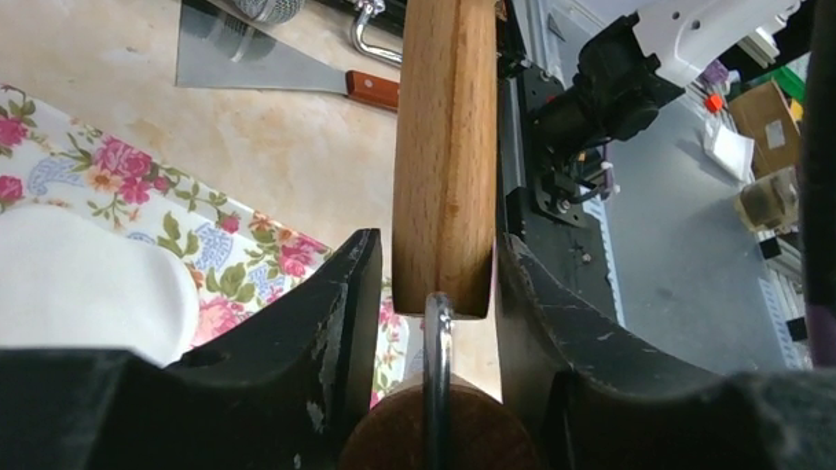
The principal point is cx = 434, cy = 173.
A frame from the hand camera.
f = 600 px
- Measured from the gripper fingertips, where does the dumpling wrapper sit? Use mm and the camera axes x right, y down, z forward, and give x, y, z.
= (-167, 32, 119)
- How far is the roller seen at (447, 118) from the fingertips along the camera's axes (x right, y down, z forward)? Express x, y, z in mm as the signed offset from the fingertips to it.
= (3, -32, -13)
